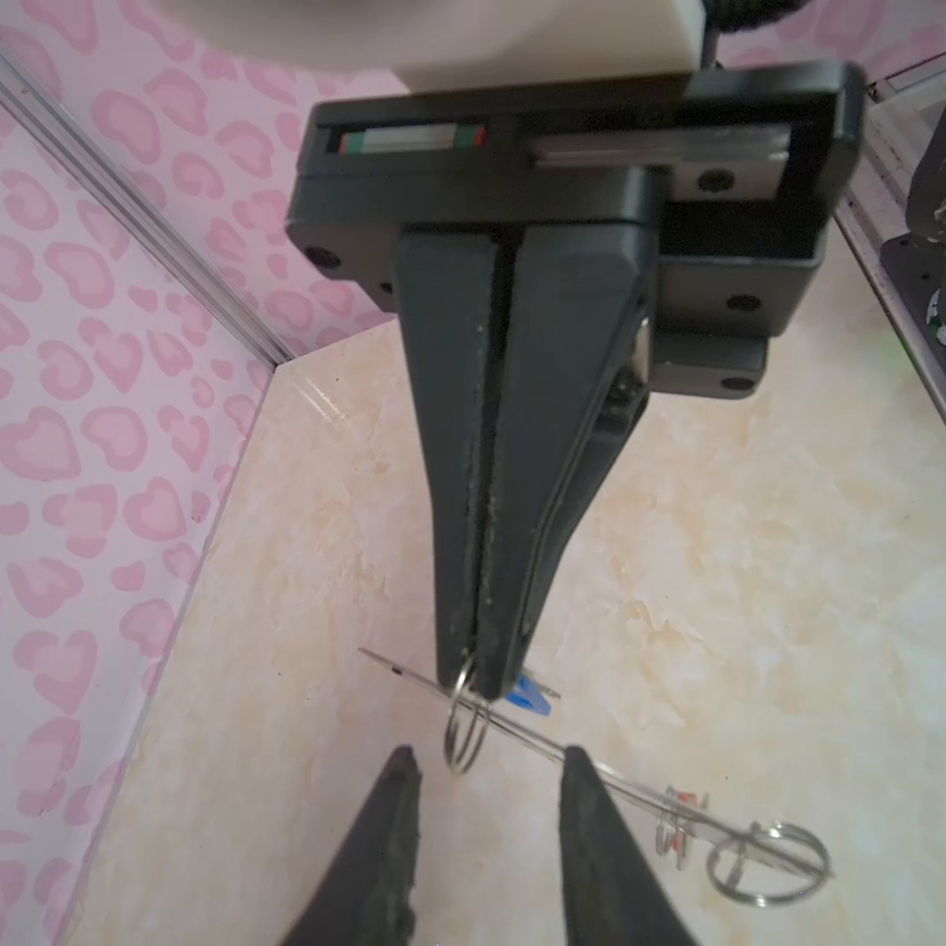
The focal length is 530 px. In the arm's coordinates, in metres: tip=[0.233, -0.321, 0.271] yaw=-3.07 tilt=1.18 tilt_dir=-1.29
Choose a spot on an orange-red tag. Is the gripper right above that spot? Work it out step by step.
Orange-red tag: pixel (676, 843)
Going straight down, the gripper lands at: (703, 867)
Error right in the picture ≈ -0.012 m
Error up in the picture ≈ 0.011 m
Picture right, in the arm's axes = (cos(yaw), sin(yaw)) = (cos(-3.07), sin(-3.07)) = (-0.997, -0.072)
Picture up, in the arm's axes = (-sin(yaw), cos(yaw)) = (0.072, -0.997)
Move = error right * picture right + error up * picture up = -0.012 * (-0.997, -0.072) + 0.011 * (0.072, -0.997) = (0.013, -0.010) m
Goal = tip + move = (0.233, -0.321) + (0.013, -0.010) = (0.246, -0.331) m
Length of the move = sqrt(0.013^2 + (-0.010)^2) = 0.016 m
Lined up (within 0.02 m)? 0.016 < 0.02, so yes
